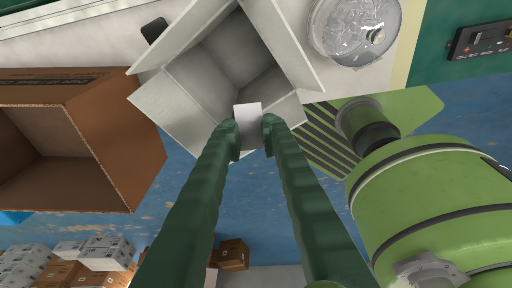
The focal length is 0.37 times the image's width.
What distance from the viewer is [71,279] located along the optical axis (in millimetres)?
2718

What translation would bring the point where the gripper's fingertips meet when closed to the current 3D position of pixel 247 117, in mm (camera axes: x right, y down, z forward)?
(-4, -19, -1)

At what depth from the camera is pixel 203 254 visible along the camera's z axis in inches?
3.74

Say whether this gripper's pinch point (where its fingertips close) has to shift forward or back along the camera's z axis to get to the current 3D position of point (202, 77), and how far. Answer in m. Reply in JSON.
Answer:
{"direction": "forward", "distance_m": 0.191}

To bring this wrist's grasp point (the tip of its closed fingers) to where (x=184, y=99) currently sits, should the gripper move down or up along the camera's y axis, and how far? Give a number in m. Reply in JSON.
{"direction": "up", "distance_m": 0.065}

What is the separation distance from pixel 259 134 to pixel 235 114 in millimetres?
37

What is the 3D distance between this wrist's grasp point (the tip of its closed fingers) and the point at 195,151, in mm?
147

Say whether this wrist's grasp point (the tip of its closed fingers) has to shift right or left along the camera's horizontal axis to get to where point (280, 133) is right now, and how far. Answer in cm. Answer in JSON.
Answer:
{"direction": "right", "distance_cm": 2.9}

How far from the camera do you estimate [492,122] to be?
1.434m

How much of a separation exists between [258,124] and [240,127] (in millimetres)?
22

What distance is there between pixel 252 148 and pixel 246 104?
5.4cm

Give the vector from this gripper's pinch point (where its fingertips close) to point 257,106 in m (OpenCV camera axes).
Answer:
(0.008, -0.031, -0.005)

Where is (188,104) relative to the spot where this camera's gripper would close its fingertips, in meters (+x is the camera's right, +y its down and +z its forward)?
(-0.111, -0.057, 0.113)

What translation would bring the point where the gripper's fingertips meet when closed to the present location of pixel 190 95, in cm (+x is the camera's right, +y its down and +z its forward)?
(-10.8, -7.3, 11.5)

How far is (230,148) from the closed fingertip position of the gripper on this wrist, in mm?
41

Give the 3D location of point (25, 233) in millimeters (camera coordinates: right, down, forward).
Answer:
(-3108, 1207, 2695)

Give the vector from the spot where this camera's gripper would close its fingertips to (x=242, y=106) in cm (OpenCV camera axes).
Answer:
(-0.9, -3.1, -0.6)

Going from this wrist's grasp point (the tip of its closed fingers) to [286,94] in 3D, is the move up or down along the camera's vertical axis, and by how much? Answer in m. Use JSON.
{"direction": "up", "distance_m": 0.072}

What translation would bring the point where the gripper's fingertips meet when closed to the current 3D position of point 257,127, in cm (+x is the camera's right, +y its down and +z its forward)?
(0.8, -0.8, 0.3)

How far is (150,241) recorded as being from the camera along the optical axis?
2.679 m
